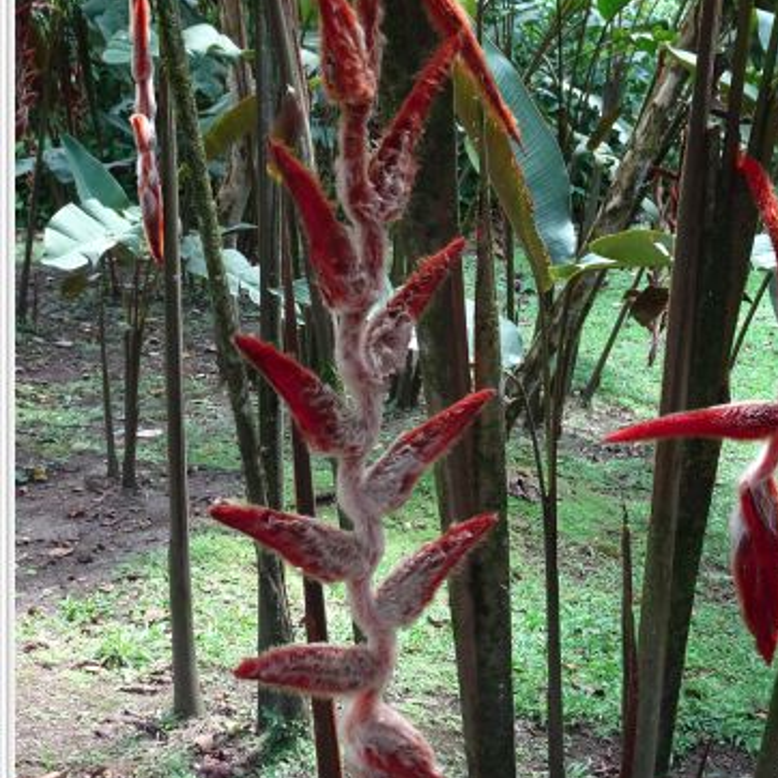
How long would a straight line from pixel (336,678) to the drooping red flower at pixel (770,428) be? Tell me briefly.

About 14.2 inches, straight-line.

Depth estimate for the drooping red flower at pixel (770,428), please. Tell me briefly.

Estimated at 50.4 inches.

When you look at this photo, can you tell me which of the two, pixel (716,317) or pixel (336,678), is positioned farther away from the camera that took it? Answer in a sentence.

Pixel (716,317) sits farther back.

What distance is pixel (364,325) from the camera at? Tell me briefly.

Roughly 44.7 inches from the viewpoint.

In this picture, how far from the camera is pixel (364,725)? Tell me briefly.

Maybe 46.2 inches.

